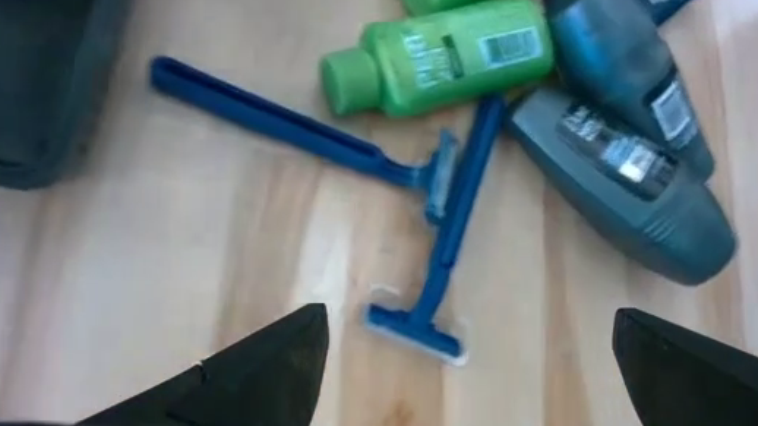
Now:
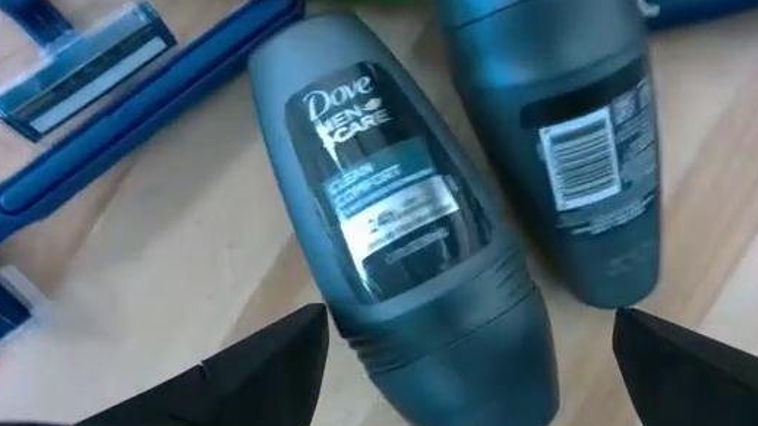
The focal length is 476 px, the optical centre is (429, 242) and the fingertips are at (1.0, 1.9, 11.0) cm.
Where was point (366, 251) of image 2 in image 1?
[639, 178]
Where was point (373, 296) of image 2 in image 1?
[652, 197]
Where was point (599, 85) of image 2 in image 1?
[669, 72]
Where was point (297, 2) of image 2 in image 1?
[501, 98]
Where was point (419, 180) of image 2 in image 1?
[638, 141]
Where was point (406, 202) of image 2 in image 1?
[641, 151]
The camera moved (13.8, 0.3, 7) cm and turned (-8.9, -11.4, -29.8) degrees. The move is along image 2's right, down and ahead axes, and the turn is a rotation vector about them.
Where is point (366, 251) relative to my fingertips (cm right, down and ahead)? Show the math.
In image 1: (639, 178)
Lens distortion: small
Without the rotation = (639, 178) rotated by (8.9, 11.4, 29.8) degrees = (791, 248)
Disparity in x = 791 - 366 = 425 px
Pixels from centre = 791 - 429 = 362 px
Depth = (focal length · move right - pixels from centre · move ahead) / disparity = (476 · 13.8 - 362 · 7) / 425 = (6568.8 - 2534) / 425 = 4034.8 / 425 = 9.5 cm
Right of the camera = (x - centre x) · depth / focal length = (366 - 429) · 9.5 / 476 = -1.3 cm
Down from the camera = (y - centre y) · depth / focal length = (251 - 242) · 9.5 / 476 = 0.2 cm
Offset = (right, down, depth) - fingertips = (-1.3, 0.2, 9.5) - (1.0, 1.9, 11.0) = (-2.3, -1.7, -1.5) cm
Is that point where the fingertips would close? no
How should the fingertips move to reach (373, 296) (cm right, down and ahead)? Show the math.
In image 1: (652, 197)
Lens distortion: small
Without the rotation = (652, 197) rotated by (8.9, 11.4, 29.8) degrees = (791, 274)
Disparity in x = 791 - 373 = 418 px
Pixels from centre = 791 - 429 = 362 px
Depth = (focal length · move right - pixels from centre · move ahead) / disparity = (476 · 13.8 - 362 · 7) / 418 = (6568.8 - 2534) / 418 = 4034.8 / 418 = 9.7 cm
Right of the camera = (x - centre x) · depth / focal length = (373 - 429) · 9.7 / 476 = -1.1 cm
Down from the camera = (y - centre y) · depth / focal length = (296 - 242) · 9.7 / 476 = 1.1 cm
Offset = (right, down, depth) - fingertips = (-1.1, 1.1, 9.7) - (1.0, 1.9, 11.0) = (-2.1, -0.8, -1.3) cm
Is that point where the fingertips would close? maybe
